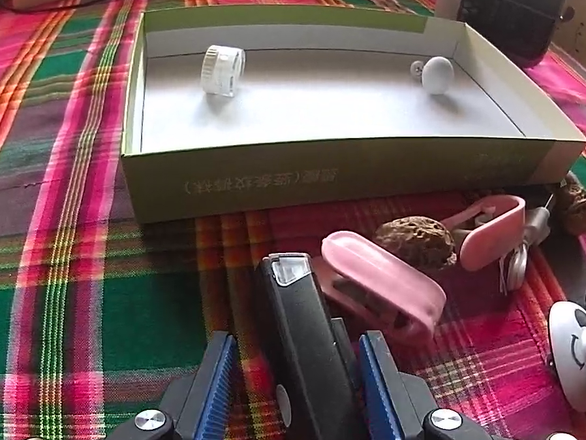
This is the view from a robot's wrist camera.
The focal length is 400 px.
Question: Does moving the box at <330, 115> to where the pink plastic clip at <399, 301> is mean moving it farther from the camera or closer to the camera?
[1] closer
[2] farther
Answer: [1]

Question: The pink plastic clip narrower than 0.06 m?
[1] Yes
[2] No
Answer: [1]

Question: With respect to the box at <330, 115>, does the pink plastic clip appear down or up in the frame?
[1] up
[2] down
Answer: [2]

